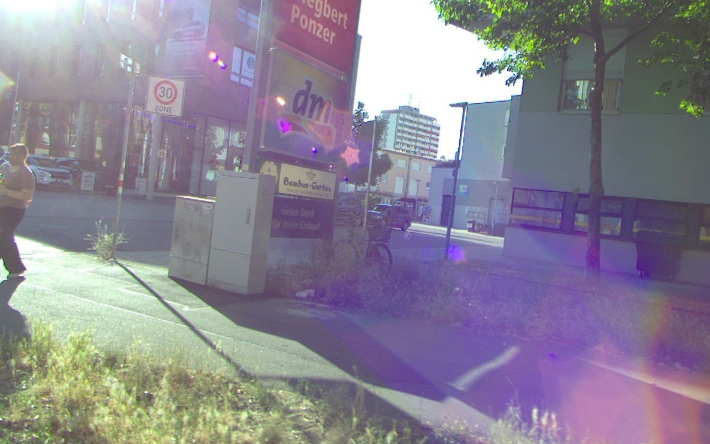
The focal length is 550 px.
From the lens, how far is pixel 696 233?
1673 cm

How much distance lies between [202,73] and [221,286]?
79.2 feet

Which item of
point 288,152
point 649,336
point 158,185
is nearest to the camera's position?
point 649,336

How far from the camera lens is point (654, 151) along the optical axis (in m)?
17.4

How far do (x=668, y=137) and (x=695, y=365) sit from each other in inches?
550

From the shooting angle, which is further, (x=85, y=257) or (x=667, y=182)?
(x=667, y=182)

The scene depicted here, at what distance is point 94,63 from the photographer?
34486 millimetres

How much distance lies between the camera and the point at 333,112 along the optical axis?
937 cm

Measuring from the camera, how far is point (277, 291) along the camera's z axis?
7.58 metres

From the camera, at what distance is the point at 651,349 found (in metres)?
5.86

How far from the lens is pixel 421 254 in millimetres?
17913

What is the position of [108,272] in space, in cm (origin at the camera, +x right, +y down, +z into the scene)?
(-350, 68, 798)

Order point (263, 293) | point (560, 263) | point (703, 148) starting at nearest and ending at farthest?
point (263, 293) < point (703, 148) < point (560, 263)

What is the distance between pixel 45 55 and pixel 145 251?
3279 centimetres

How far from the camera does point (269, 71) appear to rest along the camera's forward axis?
26.3 feet

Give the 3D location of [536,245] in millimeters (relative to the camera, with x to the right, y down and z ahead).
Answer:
(6502, 813, 19485)

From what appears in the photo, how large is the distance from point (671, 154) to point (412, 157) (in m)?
58.1

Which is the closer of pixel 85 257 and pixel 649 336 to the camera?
pixel 649 336

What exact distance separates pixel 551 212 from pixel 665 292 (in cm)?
586

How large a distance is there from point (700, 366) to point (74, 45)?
38960 mm

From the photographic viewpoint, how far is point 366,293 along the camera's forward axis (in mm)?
7296

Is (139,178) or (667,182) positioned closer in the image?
(667,182)

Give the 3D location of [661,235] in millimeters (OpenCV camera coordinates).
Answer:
(9321, 382, 16422)
